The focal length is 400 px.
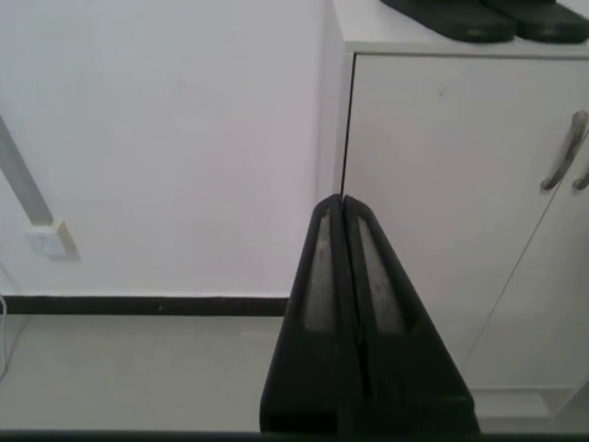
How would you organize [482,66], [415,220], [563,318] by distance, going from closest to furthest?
[482,66], [415,220], [563,318]

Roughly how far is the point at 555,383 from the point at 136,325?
90.5 cm

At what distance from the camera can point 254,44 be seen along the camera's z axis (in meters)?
0.610

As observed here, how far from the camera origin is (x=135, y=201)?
0.778 meters

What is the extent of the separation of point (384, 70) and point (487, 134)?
13.2 centimetres

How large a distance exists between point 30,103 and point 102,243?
0.994 ft

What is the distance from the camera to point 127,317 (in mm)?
976

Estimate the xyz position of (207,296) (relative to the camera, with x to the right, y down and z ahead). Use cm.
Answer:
(-20.4, 17.8, 94.4)

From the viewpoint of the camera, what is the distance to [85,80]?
0.638m

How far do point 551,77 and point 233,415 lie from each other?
0.803m

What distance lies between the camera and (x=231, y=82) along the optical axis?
2.110 feet

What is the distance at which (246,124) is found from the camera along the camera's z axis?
68.1cm

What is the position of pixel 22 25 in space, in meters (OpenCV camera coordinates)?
(-0.397, -0.286, 0.592)

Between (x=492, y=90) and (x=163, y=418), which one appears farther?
(x=163, y=418)

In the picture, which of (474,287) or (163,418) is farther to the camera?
(163,418)

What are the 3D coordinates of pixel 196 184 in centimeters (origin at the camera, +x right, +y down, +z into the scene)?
(-18.2, -6.8, 75.3)

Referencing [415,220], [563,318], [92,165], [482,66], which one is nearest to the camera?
[482,66]

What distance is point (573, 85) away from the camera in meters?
0.365

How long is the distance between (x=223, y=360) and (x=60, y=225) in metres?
0.446

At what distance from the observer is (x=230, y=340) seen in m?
0.938

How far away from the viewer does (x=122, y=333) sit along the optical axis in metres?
0.946

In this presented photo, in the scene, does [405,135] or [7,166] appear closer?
[405,135]

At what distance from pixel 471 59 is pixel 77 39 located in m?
0.561
